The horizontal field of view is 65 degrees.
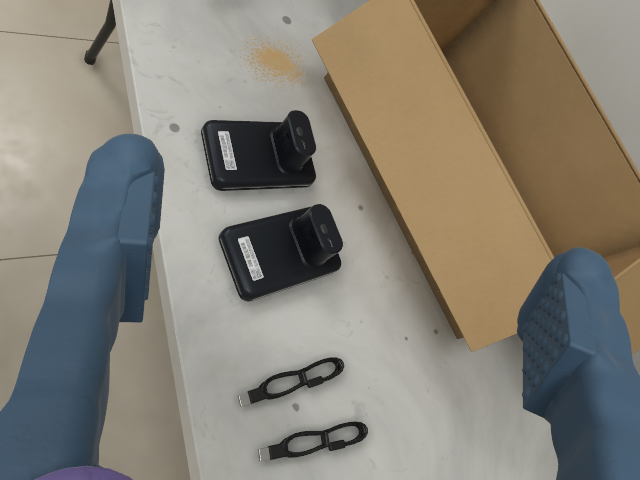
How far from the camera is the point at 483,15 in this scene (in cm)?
78.5

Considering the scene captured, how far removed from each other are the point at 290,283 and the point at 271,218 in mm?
82

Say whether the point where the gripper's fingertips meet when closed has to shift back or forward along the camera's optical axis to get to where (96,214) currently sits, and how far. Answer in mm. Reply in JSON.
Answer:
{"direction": "back", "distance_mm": 35}

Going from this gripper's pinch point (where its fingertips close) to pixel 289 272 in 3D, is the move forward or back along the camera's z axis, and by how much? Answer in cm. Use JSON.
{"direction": "forward", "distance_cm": 45.6}

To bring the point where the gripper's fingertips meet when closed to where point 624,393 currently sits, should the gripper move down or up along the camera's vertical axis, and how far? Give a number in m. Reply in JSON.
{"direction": "down", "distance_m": 0.030}

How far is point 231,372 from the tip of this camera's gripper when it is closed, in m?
0.444

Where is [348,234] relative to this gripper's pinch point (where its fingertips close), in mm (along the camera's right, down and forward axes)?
(29, -6, 537)

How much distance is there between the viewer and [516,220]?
55.2cm

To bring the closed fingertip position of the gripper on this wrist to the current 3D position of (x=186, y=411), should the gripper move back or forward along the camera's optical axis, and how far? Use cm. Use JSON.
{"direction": "forward", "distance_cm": 38.2}

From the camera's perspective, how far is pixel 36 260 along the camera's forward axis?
45.92 inches

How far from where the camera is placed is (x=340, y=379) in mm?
598

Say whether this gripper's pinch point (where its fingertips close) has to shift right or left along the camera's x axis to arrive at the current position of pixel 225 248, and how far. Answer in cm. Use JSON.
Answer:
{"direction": "left", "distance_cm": 11.7}

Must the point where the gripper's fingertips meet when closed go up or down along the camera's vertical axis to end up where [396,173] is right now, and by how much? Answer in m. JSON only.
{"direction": "up", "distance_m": 0.077}

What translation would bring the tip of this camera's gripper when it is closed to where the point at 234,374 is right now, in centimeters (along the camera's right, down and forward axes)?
(-10.2, 14.7, 40.8)

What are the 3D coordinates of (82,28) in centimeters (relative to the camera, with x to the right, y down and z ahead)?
(-66.8, -59.5, 141.3)

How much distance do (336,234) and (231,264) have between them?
0.125 m

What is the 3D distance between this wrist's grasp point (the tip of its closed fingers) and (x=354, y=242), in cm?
53.9

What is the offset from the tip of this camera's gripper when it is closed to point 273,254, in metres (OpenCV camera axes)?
(-0.064, 0.018, 0.454)

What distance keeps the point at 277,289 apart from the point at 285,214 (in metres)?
0.096

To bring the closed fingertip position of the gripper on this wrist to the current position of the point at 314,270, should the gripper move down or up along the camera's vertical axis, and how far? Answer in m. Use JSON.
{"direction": "down", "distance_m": 0.038}
